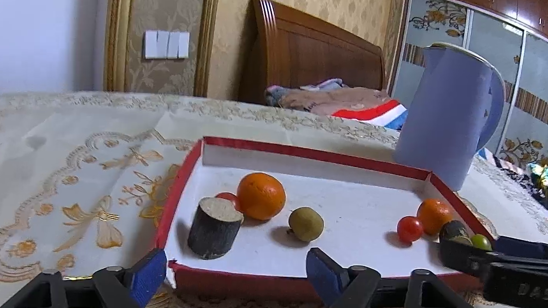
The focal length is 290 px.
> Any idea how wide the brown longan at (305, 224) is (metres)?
About 0.027 metres, judging by the image.
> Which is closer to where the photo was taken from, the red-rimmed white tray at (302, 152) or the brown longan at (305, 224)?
The brown longan is the nearer one.
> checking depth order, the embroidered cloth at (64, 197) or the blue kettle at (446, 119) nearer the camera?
The nearer one is the embroidered cloth.
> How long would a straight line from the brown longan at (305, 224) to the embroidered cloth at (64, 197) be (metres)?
About 0.221 metres.
